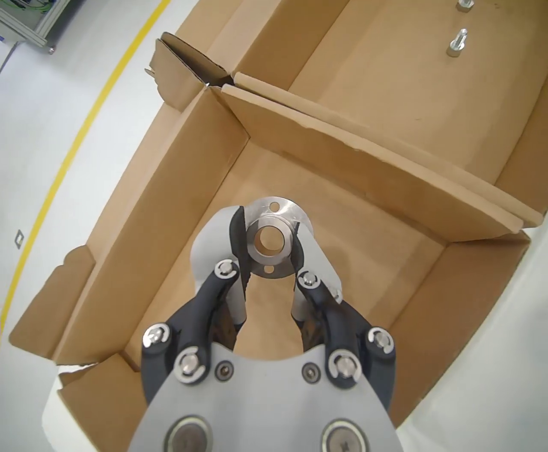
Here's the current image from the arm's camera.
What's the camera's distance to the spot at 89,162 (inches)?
That's 50.8 in.

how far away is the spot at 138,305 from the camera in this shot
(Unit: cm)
Somewhere near 22.1 cm.

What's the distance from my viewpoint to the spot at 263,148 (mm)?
207 mm, roughly.

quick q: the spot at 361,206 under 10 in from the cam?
yes

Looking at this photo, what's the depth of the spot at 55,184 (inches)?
Its depth is about 53.9 in.

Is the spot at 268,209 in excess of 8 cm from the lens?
yes

